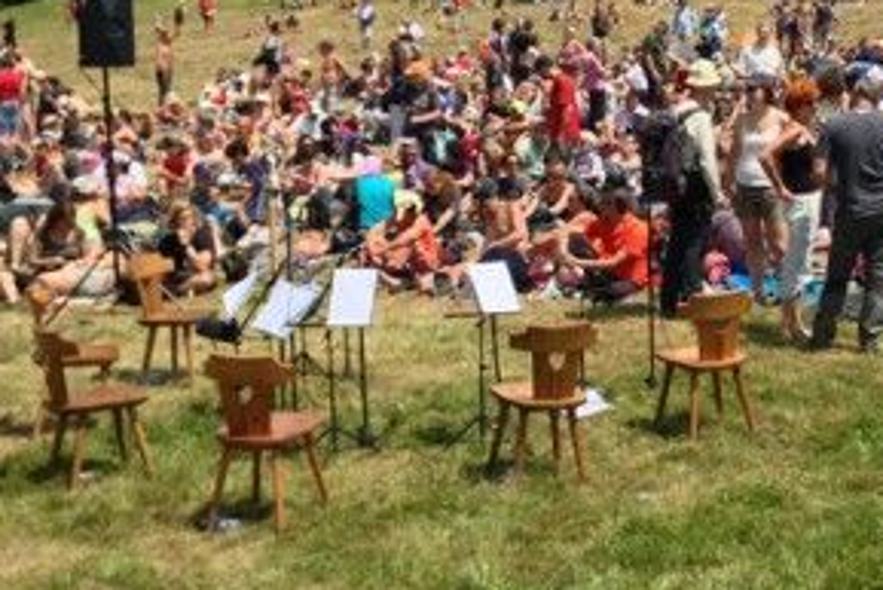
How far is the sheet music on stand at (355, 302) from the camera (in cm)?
903.1
